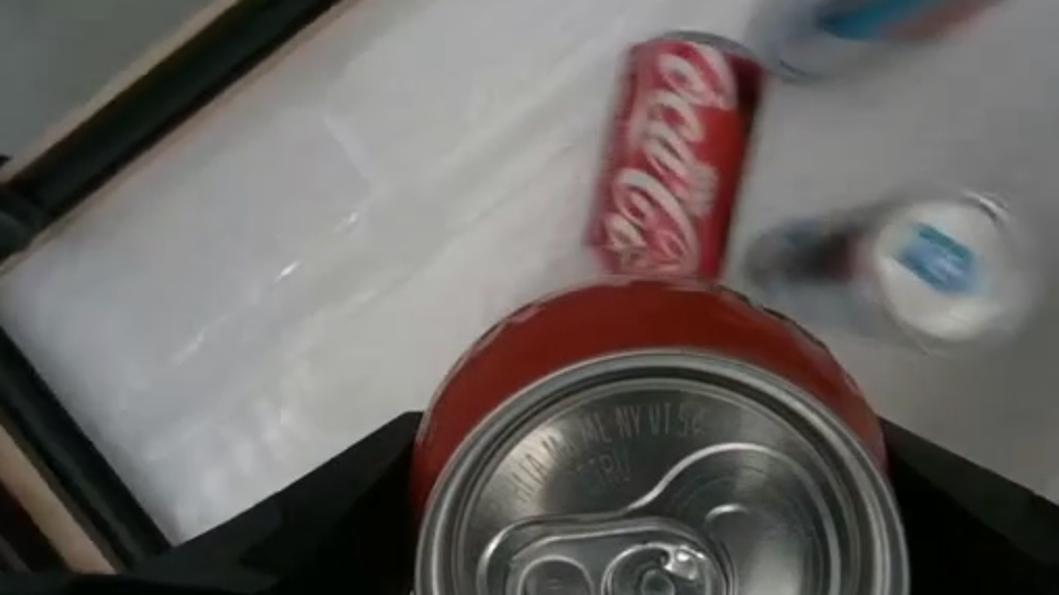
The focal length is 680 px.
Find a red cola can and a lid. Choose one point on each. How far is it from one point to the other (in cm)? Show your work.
Red cola can: at (693, 75), depth ≈ 27.2 cm
Lid: at (660, 548), depth ≈ 7.7 cm
Gap in the image plane ≈ 13.4 cm
Depth gap = 27.2 − 7.7 = 19.5 cm
Distance = √(gap in the image plane² + depth gap²) = √(13.4² + 19.5²) = 23.7 cm
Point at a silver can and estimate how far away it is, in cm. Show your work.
Position in the image: (906, 271)
Edges: (891, 198), (891, 340)
Span in the image = 340 − 198 = 142 px
Physical span ≈ 4.6 cm
Distance from the camera = focal length × physical span / span in the image = 680 × 4.6 / 142 = 22.0 cm
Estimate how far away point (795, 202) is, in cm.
34.1
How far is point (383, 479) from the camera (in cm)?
8.0
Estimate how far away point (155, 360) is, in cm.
35.3
